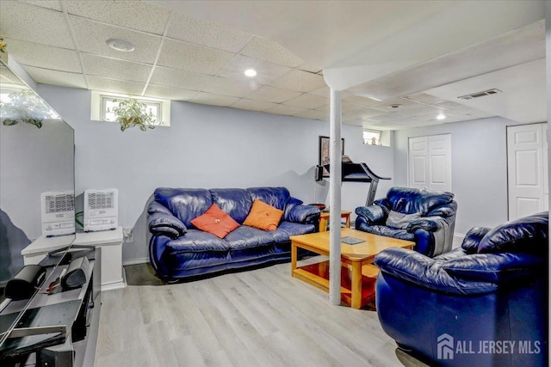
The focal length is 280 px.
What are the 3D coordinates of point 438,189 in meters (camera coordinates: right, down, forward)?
(3.43, 0.13, 5.89)

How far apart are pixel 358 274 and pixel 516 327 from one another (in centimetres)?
122

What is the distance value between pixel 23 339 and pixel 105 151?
2997mm

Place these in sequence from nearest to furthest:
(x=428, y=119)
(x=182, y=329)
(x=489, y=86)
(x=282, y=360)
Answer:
(x=282, y=360) → (x=182, y=329) → (x=489, y=86) → (x=428, y=119)

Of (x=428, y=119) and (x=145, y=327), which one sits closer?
(x=145, y=327)

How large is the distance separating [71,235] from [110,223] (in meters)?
0.94

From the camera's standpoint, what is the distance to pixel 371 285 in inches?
114

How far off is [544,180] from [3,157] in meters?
6.44

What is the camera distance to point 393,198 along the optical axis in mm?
4953

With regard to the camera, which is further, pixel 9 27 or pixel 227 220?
pixel 227 220

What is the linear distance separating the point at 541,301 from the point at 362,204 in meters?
5.07

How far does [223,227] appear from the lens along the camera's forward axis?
3.67 meters

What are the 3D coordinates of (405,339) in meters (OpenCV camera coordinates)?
(0.85, 1.03, 1.84)

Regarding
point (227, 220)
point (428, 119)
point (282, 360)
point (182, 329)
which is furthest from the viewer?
point (428, 119)

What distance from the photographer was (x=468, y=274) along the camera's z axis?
154 centimetres

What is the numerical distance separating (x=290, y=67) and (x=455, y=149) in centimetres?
445

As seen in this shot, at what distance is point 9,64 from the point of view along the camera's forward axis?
8.34ft

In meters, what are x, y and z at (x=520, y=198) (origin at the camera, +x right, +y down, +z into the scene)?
(4.21, 0.25, 4.82)

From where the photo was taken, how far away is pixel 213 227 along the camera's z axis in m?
3.65

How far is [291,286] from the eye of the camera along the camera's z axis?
10.00 ft

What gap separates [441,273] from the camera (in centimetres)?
165

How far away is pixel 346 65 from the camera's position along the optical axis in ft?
8.23

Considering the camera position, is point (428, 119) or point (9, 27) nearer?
point (9, 27)
